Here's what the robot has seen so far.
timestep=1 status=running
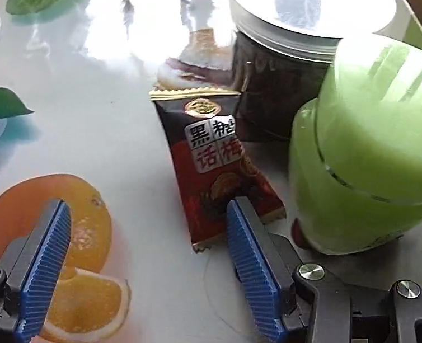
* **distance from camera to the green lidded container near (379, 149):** 75 millimeters.
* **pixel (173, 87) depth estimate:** 170 millimeters.
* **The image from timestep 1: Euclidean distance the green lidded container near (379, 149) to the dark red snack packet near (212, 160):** 65 millimeters.
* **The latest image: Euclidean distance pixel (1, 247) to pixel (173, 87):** 114 millimeters.
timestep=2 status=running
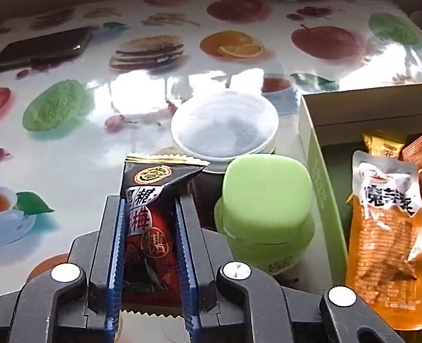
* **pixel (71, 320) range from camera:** 67 millimeters.
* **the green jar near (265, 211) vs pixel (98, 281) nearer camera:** Pixel (98, 281).
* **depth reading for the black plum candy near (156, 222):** 106 millimeters.
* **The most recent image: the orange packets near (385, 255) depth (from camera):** 171 millimeters.
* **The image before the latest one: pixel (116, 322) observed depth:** 116 millimeters.
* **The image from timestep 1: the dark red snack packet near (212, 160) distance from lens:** 126 millimeters.
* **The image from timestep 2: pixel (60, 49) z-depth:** 419 millimeters.
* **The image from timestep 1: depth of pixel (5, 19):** 216 millimeters.
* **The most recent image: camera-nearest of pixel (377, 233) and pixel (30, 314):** Pixel (30, 314).
